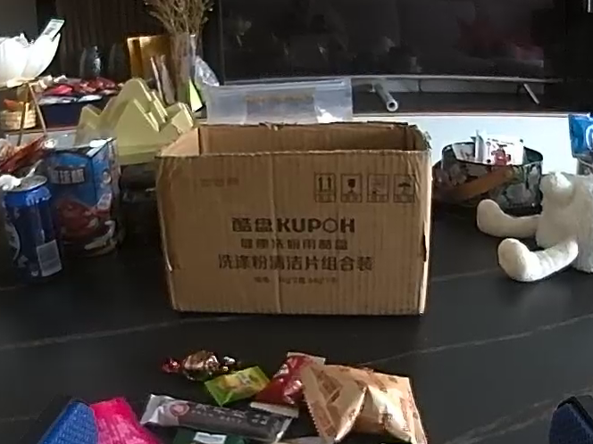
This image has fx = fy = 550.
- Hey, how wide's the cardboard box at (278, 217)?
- ~9.2 in
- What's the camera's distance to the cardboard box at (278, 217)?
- ~18.3 in
